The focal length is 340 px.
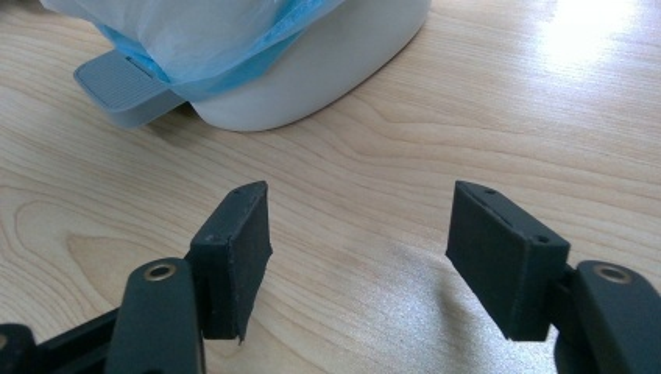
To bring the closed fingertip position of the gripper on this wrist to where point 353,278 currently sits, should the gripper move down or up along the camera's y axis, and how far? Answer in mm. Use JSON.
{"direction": "down", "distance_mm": 25}

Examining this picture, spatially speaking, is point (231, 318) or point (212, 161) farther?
point (212, 161)

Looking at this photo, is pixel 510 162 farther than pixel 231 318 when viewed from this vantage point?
Yes

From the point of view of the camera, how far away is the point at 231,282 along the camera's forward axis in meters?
0.068

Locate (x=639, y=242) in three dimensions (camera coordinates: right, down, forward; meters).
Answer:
(0.109, 0.019, 0.118)

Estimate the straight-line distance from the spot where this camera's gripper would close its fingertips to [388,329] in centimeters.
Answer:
4.1

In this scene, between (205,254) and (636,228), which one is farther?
(636,228)

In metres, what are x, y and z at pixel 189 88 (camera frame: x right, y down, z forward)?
(-0.059, -0.042, 0.142)

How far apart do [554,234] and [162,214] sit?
5.89 inches

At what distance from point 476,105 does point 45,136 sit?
0.246 meters

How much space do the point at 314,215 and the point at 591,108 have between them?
0.138 m

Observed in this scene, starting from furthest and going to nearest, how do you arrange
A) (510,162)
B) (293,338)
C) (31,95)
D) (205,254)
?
1. (31,95)
2. (510,162)
3. (293,338)
4. (205,254)

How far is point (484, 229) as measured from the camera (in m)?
0.082

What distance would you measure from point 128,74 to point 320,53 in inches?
4.02

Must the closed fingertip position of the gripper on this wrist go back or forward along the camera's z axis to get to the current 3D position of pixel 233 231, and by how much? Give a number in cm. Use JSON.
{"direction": "back", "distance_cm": 4.1}

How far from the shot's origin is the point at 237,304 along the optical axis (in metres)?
0.070

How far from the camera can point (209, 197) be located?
0.515ft

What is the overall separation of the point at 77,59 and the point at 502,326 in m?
0.318

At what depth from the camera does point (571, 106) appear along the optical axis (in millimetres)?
158

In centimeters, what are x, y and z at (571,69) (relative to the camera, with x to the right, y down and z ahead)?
(12.5, -6.1, 17.3)

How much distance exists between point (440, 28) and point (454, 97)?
65mm

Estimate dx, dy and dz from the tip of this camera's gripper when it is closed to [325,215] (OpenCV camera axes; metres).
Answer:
(-0.011, 0.004, 0.030)

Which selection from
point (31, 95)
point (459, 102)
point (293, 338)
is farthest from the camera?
point (31, 95)

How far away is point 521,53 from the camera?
0.185 meters

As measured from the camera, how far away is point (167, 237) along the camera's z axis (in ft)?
0.481

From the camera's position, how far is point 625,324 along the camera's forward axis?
5.3 cm

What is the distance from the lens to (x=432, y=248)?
0.127 m
